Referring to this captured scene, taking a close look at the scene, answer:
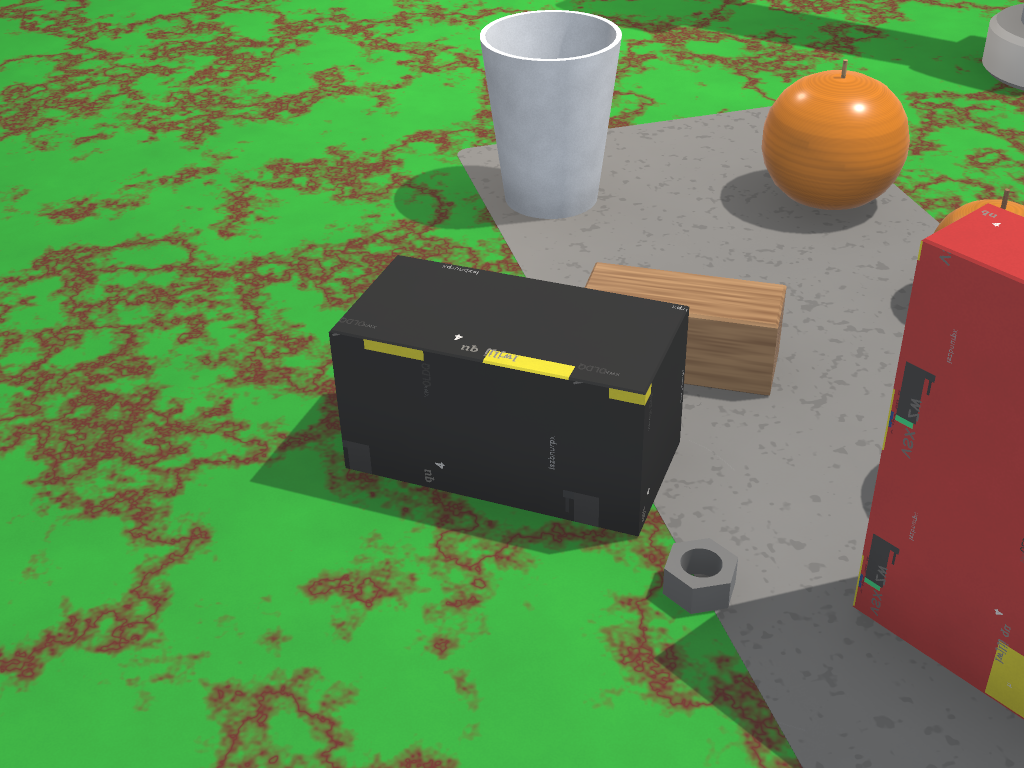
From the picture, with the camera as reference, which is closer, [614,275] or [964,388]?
[964,388]

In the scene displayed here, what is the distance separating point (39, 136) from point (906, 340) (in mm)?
647

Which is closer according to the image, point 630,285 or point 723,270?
point 630,285

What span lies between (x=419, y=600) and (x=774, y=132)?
0.369m

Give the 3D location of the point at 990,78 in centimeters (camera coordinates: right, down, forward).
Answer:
(33.9, -21.6, 90.8)

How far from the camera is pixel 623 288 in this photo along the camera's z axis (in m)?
0.609

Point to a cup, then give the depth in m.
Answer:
(551, 106), 0.701 m

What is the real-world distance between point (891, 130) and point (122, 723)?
502 millimetres

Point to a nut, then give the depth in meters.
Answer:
(699,588), 0.482 meters

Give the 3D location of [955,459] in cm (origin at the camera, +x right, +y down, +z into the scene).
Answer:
(14.6, 2.5, 42.2)

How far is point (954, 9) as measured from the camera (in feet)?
3.357

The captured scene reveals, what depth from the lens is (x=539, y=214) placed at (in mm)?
750

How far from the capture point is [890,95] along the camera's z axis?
28.17 inches

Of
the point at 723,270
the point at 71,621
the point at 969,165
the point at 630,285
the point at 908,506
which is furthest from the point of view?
the point at 969,165

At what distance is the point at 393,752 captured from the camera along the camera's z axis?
0.440 meters

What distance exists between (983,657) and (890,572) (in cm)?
4.3

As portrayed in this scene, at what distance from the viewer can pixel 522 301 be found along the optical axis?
1.766 ft

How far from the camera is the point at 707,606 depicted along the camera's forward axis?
0.489m

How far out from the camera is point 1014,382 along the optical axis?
39.2 centimetres
